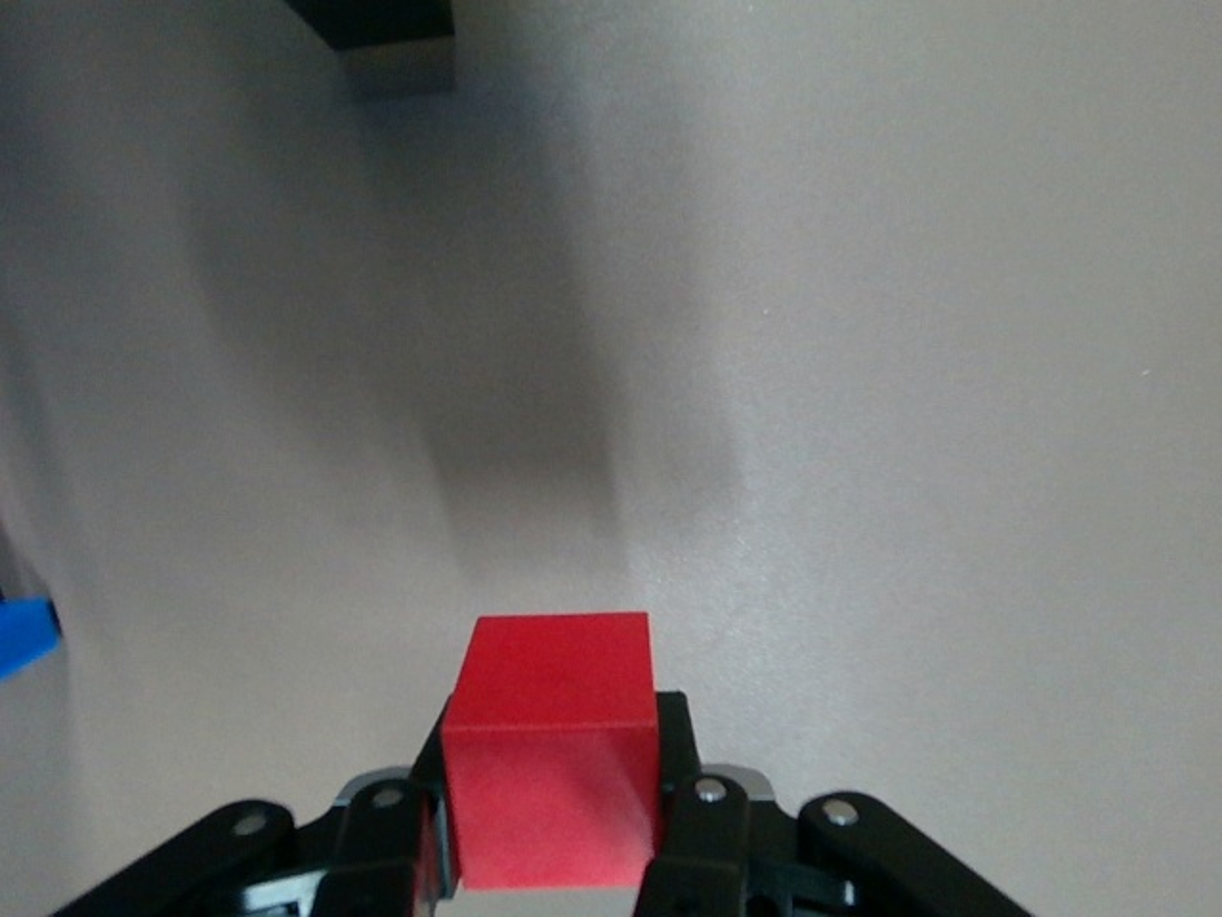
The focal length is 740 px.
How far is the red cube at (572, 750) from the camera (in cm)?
11.9
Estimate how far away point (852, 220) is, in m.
0.210
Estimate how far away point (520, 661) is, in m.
0.135
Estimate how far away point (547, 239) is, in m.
0.211
